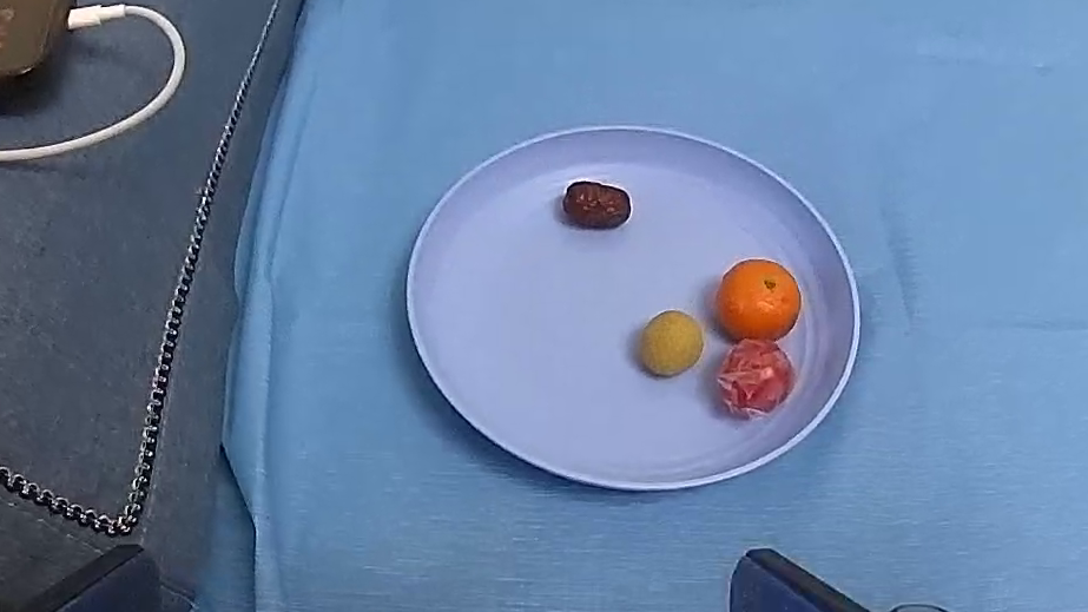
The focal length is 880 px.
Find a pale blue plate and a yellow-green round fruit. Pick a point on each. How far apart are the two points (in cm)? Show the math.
Pale blue plate: at (477, 310), depth ≈ 39.4 cm
Yellow-green round fruit: at (671, 344), depth ≈ 36.1 cm
Difference across the image ≈ 8.2 cm
Depth difference = 39.4 − 36.1 = 3.3 cm
Total distance = √(difference across the image² + depth difference²) = √(8.2² + 3.3²) = 8.8 cm
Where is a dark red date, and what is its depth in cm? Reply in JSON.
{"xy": [598, 204], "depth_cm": 41.0}
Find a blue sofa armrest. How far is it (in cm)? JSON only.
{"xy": [6, 287], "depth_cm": 26.8}
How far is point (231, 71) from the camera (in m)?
0.440
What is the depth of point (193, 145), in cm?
39.2
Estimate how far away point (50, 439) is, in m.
0.268
